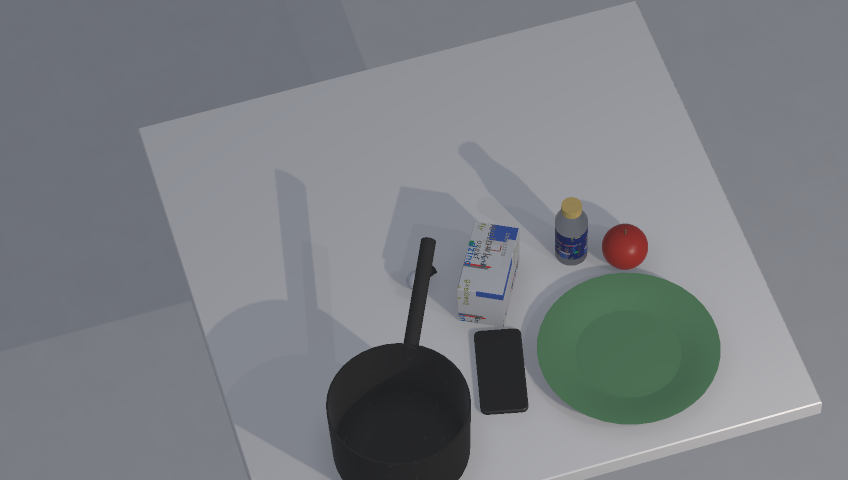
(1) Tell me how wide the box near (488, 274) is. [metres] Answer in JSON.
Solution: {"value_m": 0.08}
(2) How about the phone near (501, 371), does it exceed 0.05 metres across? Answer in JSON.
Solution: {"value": true}
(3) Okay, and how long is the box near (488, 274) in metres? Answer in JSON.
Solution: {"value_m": 0.14}
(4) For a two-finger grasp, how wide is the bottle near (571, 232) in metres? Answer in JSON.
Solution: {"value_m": 0.05}
